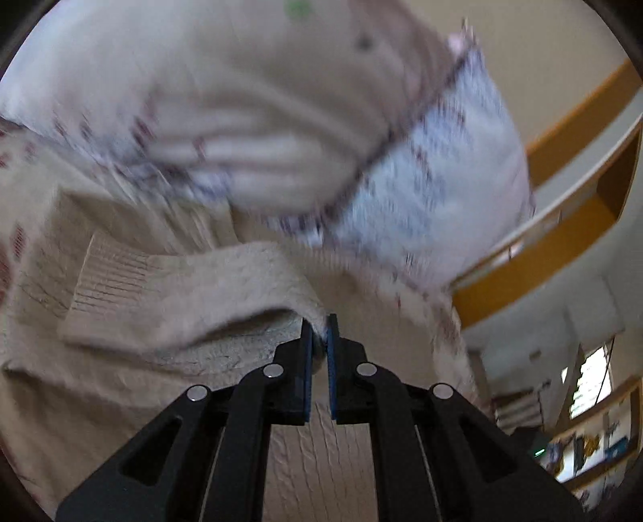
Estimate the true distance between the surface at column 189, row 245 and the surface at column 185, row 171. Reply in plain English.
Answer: The estimated distance from the surface at column 185, row 171 to the surface at column 189, row 245 is 0.08 meters.
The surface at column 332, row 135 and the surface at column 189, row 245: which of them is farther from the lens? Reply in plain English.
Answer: Seen from the camera, of the surface at column 332, row 135 and the surface at column 189, row 245 the further one is the surface at column 332, row 135.
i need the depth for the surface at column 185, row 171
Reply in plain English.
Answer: The depth of the surface at column 185, row 171 is 0.21 meters.
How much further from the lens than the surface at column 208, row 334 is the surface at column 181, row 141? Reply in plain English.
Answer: The surface at column 181, row 141 sits deeper in the scene than the surface at column 208, row 334, by 0.04 meters.
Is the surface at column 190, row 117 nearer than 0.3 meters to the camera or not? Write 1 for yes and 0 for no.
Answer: 1
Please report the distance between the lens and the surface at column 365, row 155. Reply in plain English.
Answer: From the look of it, the surface at column 365, row 155 is 0.30 meters from the camera.
